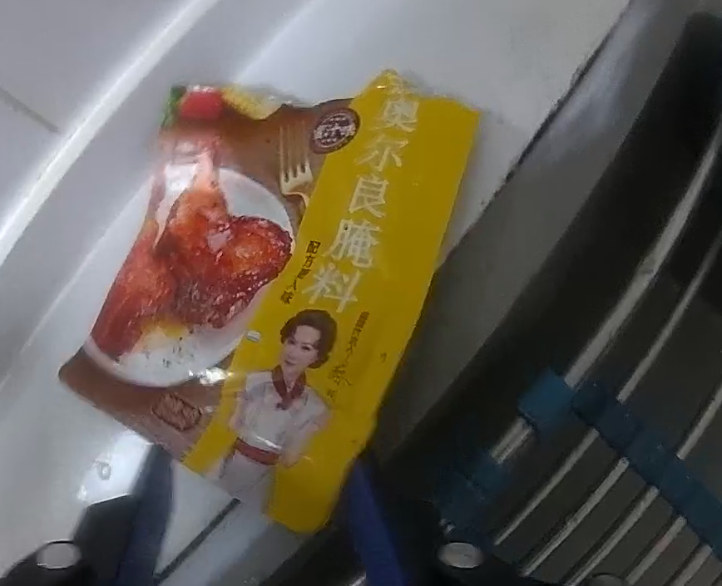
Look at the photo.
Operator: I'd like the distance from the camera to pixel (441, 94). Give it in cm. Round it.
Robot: Pixel (441, 94) is at a depth of 17 cm.
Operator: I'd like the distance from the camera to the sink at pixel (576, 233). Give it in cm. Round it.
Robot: The sink at pixel (576, 233) is at a depth of 14 cm.
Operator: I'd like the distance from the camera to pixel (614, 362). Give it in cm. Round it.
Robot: Pixel (614, 362) is at a depth of 15 cm.
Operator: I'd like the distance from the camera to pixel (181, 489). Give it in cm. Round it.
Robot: Pixel (181, 489) is at a depth of 14 cm.
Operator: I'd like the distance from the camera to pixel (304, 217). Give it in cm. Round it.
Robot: Pixel (304, 217) is at a depth of 15 cm.
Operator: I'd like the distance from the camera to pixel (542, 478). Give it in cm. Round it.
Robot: Pixel (542, 478) is at a depth of 14 cm.
